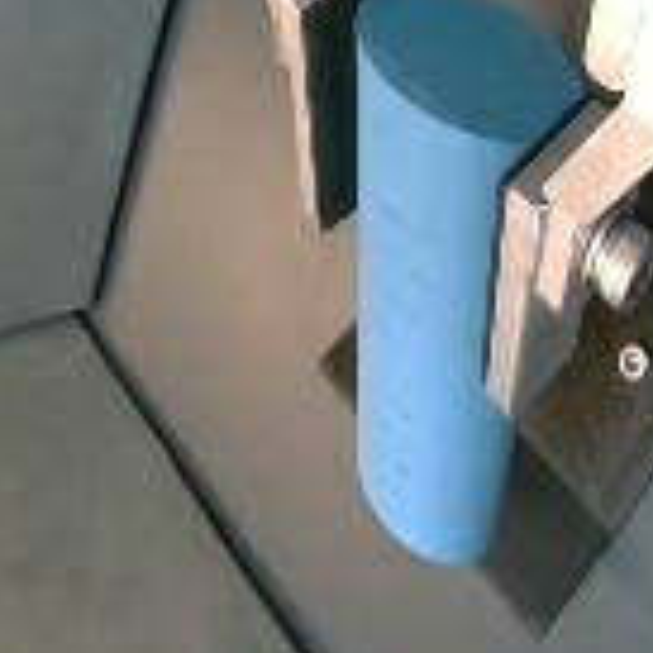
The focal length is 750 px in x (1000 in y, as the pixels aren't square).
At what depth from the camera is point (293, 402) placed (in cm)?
36.9

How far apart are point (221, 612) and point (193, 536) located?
0.037 meters

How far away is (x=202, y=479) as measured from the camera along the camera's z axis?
1.372 feet

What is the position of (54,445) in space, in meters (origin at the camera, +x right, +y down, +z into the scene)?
(-0.155, 0.052, 0.440)

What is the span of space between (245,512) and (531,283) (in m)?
0.310

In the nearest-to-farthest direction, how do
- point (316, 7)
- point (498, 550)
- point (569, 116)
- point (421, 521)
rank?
1. point (569, 116)
2. point (316, 7)
3. point (421, 521)
4. point (498, 550)

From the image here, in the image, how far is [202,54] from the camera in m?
0.389

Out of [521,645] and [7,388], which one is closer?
[521,645]

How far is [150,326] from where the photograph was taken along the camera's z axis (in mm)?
435

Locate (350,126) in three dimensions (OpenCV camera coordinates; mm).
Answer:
(5, -29, 146)

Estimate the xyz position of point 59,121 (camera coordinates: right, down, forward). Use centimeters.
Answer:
(-14.1, -8.1, 41.8)

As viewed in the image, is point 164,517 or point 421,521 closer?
point 421,521

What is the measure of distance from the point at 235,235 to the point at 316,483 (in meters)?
0.102

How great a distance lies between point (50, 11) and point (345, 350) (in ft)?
0.694

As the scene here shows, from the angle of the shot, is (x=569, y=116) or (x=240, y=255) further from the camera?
(x=240, y=255)

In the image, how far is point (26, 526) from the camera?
0.423m

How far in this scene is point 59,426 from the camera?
1.456 feet

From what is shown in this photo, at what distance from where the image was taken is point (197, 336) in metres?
0.410

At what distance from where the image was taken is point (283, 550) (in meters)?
0.382

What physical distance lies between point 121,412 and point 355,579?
167 millimetres

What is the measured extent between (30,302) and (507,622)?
0.316m

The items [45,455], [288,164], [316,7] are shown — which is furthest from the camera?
[45,455]

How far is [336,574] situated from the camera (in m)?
0.360
